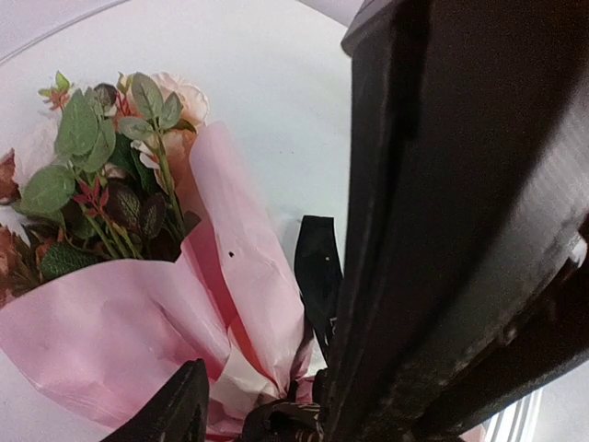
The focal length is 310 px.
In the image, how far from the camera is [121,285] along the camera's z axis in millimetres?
149

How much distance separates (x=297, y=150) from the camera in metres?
0.324

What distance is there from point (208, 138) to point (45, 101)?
241 millimetres

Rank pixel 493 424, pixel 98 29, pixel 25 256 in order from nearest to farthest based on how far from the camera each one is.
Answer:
pixel 25 256 → pixel 493 424 → pixel 98 29

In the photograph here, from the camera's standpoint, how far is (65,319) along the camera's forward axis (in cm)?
13.1

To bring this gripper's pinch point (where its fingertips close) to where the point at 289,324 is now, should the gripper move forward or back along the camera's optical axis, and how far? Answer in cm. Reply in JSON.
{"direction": "forward", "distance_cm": 7.8}

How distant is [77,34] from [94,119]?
28.7 centimetres

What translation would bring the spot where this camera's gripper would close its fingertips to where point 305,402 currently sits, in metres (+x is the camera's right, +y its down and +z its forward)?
(0.010, 0.048, 0.054)

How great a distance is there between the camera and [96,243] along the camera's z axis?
0.181 m

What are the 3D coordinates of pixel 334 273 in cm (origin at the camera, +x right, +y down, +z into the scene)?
(4.1, 5.0, 26.4)

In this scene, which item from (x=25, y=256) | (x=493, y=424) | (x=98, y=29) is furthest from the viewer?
(x=98, y=29)

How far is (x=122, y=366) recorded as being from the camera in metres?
0.139

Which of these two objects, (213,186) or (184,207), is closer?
(213,186)

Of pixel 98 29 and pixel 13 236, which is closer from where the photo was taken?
pixel 13 236

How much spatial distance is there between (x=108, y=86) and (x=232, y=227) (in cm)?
16.3

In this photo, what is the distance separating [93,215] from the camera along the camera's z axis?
0.179m

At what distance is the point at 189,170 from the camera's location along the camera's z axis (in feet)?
0.695

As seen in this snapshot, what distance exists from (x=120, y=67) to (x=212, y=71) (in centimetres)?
11.6

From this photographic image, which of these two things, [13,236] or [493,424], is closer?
[13,236]

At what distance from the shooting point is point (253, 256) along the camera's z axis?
17.9 cm

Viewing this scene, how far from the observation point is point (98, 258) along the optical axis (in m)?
0.178

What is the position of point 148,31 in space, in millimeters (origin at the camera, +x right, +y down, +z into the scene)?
(-196, -260, 363)

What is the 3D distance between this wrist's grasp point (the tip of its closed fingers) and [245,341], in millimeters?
70

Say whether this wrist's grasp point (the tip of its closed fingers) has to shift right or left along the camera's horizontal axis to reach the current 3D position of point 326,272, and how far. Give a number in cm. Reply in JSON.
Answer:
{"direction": "right", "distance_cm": 3.3}

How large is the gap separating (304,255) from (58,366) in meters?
0.202

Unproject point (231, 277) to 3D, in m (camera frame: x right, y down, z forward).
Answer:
(-0.031, 0.035, 0.172)

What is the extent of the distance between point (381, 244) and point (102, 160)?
0.205 metres
